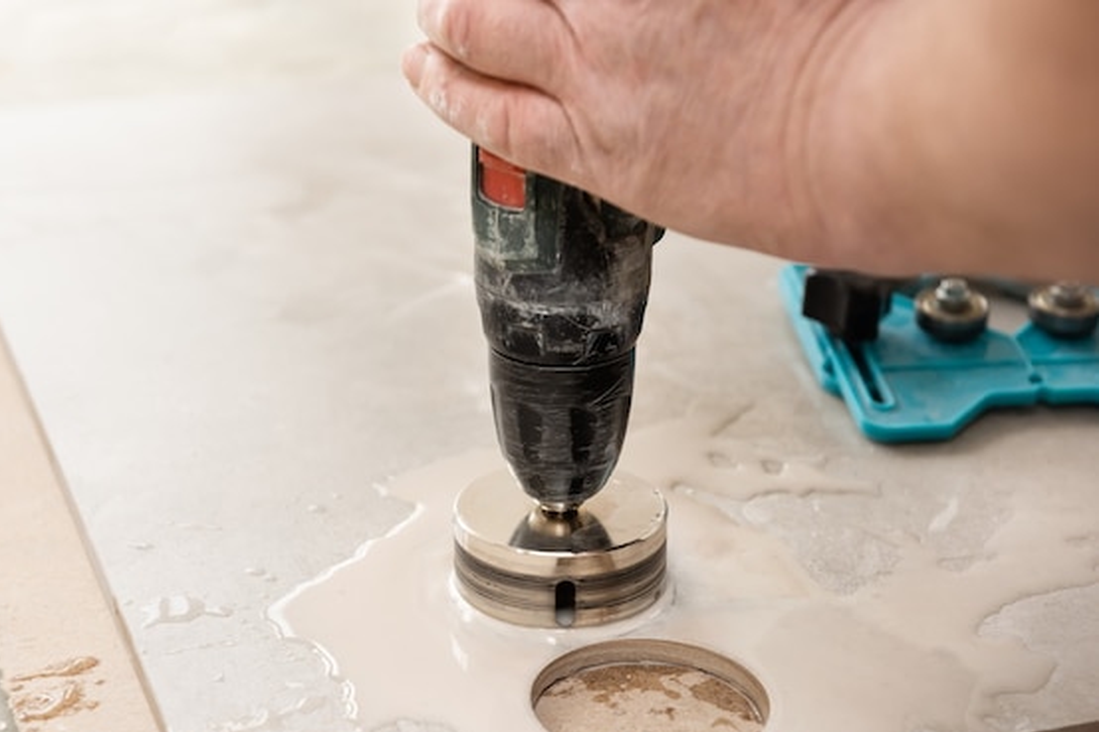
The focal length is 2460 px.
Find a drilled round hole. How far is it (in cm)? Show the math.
Pixel: (649, 703)
Endpoints: (530, 693), (766, 709)
Apparent size = sqrt((766 - 530)^2 + (709 - 693)^2) = 237 px
Actual size: about 6.9 cm
Depth = focal length * actual size / apparent size = 2460 * 6.9 / 237 = 71.6 cm
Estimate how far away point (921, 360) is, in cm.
87.8
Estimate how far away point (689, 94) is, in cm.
63.8
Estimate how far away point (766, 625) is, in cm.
73.6
